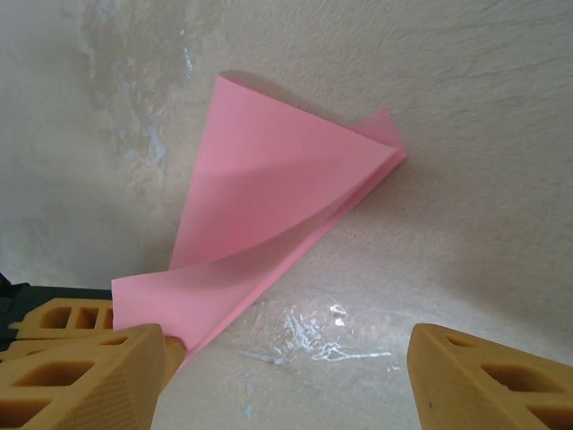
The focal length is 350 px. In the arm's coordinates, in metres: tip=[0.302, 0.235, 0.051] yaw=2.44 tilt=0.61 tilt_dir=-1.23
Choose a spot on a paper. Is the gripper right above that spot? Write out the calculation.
Paper: at (281, 172)
Going straight down, the gripper lands at: (345, 290)
Offset right in the image ~ -0.026 m
Offset up in the image ~ 0.042 m
Image right, in the arm's axes = (cos(yaw), sin(yaw)) = (cos(2.44), sin(2.44)) = (-0.764, 0.645)
Image up, in the arm's axes = (-sin(yaw), cos(yaw)) = (-0.645, -0.764)
Move = offset right * image right + offset up * image up = -0.026 * (-0.764, 0.645) + 0.042 * (-0.645, -0.764) = (-0.007, -0.049) m
New position = tip + move = (0.302, 0.235) + (-0.007, -0.049) = (0.295, 0.186) m
Distance to move = sqrt((-0.007)**2 + (-0.049)**2) = 0.049 m
Lined up (within 0.02 m)? 0.049 >= 0.02, so no
